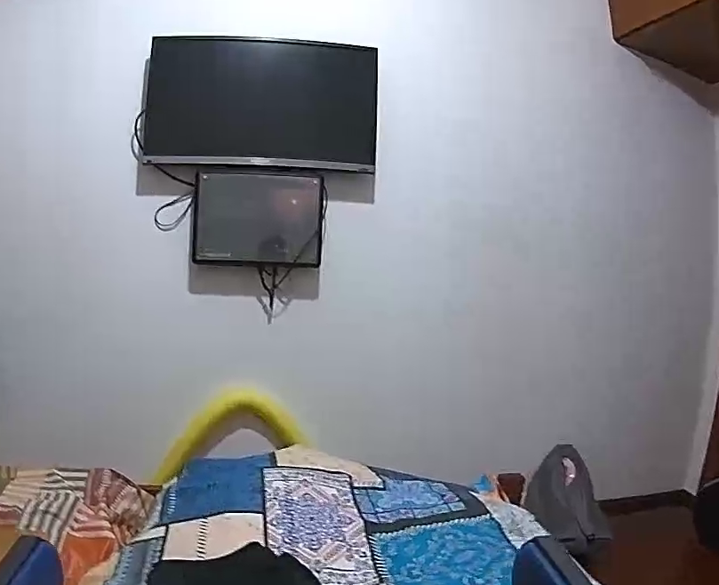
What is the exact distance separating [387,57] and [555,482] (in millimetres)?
1606

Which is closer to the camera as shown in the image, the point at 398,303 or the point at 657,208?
the point at 398,303

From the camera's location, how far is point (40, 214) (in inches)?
60.59

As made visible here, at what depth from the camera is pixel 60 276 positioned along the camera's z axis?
1565 mm

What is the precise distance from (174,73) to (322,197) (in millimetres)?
618

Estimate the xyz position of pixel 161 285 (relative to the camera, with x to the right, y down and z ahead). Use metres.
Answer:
(-0.620, -0.033, 1.648)

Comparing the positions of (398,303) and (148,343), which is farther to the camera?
(398,303)

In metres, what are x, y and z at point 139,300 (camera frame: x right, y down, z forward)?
(-0.689, 0.013, 1.632)

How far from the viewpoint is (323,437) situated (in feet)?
5.90

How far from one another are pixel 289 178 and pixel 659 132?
1.63m

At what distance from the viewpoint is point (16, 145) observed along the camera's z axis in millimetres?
1508

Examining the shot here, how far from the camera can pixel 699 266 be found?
2169mm

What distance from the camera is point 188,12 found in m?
1.62

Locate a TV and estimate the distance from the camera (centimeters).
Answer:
(259,103), 162.6 centimeters

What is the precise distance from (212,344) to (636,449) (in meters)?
1.84

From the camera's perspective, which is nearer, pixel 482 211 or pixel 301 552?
pixel 301 552

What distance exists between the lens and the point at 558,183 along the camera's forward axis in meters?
1.95

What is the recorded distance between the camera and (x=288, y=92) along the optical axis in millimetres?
1646
